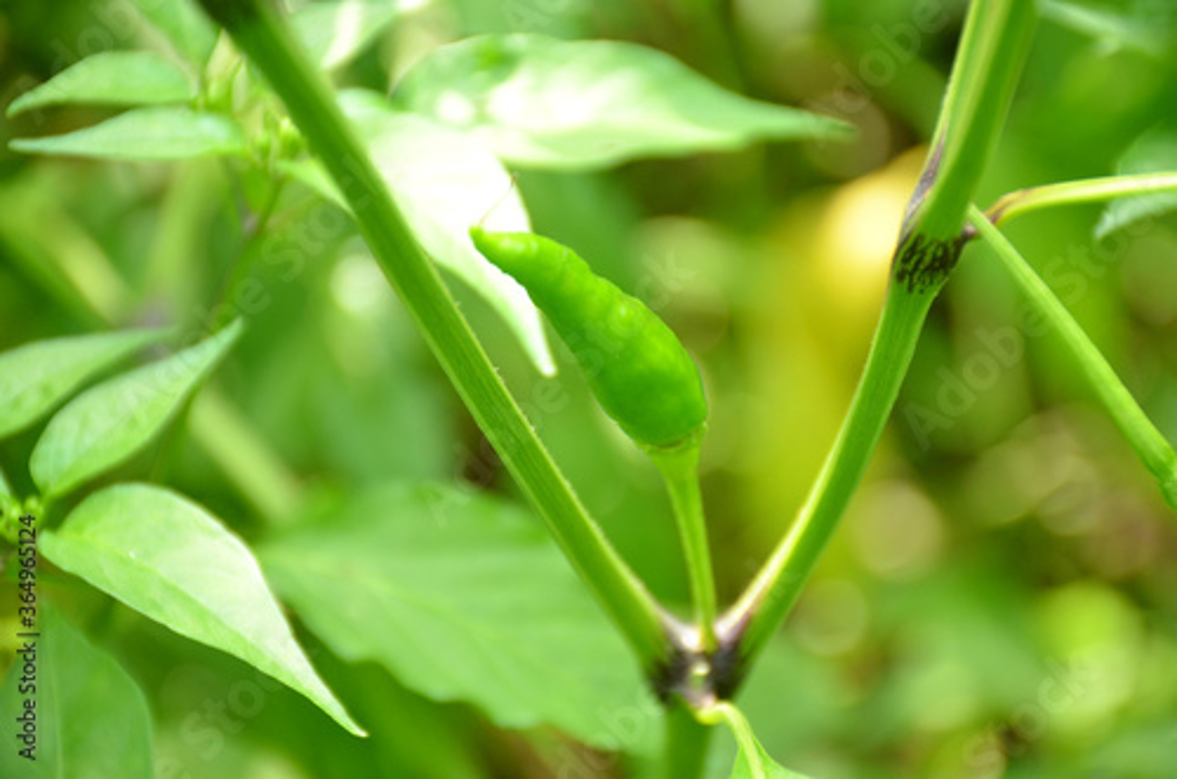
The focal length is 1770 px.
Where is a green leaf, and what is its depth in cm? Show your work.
Pixel: (587, 102)
Opposite edges: (403, 83), (846, 130)
Size in the image = sqrt((846 - 403)^2 + (130 - 83)^2) = 445 px
Physical size ≈ 5.8 cm
Depth = focal length * physical size / size in the image = 1770 * 5.8 / 445 = 23.1 cm
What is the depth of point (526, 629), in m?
0.247
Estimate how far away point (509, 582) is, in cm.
25.5
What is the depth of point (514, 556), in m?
0.260
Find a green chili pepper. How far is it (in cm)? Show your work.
Pixel: (608, 340)
Opposite edges: (476, 227), (697, 436)
Size in the image = sqrt((697 - 476)^2 + (436 - 227)^2) = 304 px
Physical size ≈ 2.8 cm
Depth = focal length * physical size / size in the image = 1770 * 2.8 / 304 = 16.3 cm
